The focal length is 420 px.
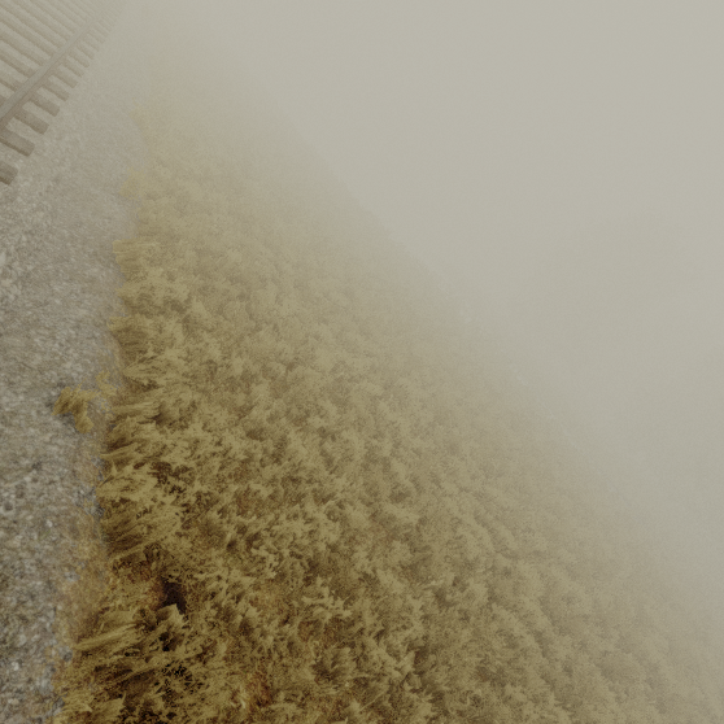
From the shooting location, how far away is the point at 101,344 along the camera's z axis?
4.98 meters

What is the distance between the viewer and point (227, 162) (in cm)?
1375

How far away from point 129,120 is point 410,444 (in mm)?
10696

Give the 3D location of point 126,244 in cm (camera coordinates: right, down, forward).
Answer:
(-364, -180, 641)

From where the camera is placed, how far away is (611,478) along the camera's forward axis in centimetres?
2850

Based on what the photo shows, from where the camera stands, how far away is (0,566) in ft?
9.28

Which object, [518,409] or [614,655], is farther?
[518,409]

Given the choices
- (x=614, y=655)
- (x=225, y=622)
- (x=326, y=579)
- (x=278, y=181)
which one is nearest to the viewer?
(x=225, y=622)

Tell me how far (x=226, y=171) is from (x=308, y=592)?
515 inches

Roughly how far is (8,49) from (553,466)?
69.7 ft

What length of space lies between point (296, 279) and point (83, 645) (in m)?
9.94

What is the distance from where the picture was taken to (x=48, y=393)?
157 inches

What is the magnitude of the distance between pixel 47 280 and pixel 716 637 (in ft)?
82.0

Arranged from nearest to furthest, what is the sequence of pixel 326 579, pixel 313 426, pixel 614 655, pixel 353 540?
pixel 326 579
pixel 353 540
pixel 313 426
pixel 614 655

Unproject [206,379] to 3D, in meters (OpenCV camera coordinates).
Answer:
(-2.52, 0.29, 6.66)

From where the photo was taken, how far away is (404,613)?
541cm

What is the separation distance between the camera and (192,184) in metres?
10.1

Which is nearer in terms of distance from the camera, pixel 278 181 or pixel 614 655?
pixel 614 655

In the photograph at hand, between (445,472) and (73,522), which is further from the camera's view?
(445,472)

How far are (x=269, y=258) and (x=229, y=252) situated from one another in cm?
268

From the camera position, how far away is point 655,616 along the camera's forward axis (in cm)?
1228

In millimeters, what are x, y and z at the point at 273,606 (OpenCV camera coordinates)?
(-1040, 2855, 4673)
